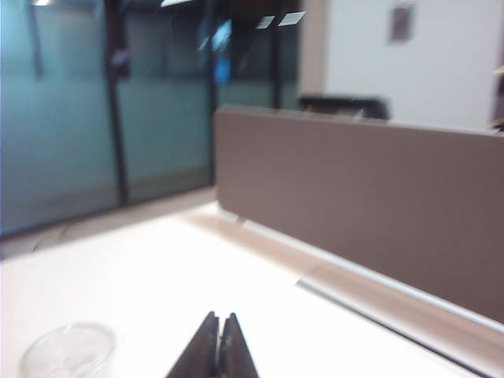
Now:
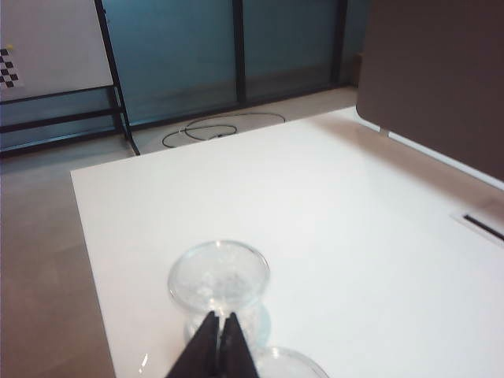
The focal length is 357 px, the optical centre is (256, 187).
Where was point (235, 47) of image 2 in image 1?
[116, 151]
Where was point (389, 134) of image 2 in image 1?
[245, 222]
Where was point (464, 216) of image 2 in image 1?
[297, 282]
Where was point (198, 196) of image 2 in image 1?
[63, 295]
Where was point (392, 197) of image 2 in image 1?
[244, 273]
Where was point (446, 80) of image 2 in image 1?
[275, 178]
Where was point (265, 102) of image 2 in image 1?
[149, 201]
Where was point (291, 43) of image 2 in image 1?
[171, 147]
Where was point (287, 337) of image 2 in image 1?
out of view
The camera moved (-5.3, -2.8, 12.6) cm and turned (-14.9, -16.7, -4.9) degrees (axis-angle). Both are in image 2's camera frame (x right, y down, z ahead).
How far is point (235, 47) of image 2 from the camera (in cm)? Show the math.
Match in image 1: (116, 151)
Lens distortion: small
Without the rotation = (116, 151) rotated by (14.9, 16.7, 4.9) degrees = (229, 50)
Parallax in x = 229 − 235 = -6 px, too small to triangulate
Depth ≈ 275.3 cm
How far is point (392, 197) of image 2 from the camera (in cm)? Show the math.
Match in image 1: (244, 273)
Lens distortion: small
Without the rotation = (244, 273) rotated by (14.9, 16.7, 4.9) degrees = (346, 182)
Parallax in x = 346 − 392 = -46 px
Pixels from centre = 346 − 256 = 90 px
Depth = (focal length × move right − pixels from centre × move ahead) / parallax = (357 × (-5.3) − 90 × 12.6) / (-46) = (-1892.1 − 1134) / (-46) = -3026.1 / (-46) = 65.8 cm
